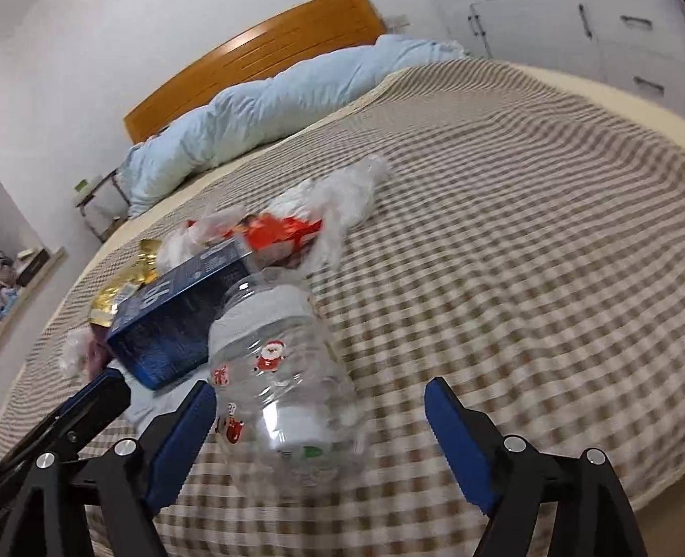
sensor-to-point (138, 172) distance = 118.7 cm
point (546, 123) depth (from camera) = 29.8 cm
camera-to-point (284, 396) distance = 11.2 cm
straight-line distance point (492, 258) to point (284, 396) = 15.8 cm
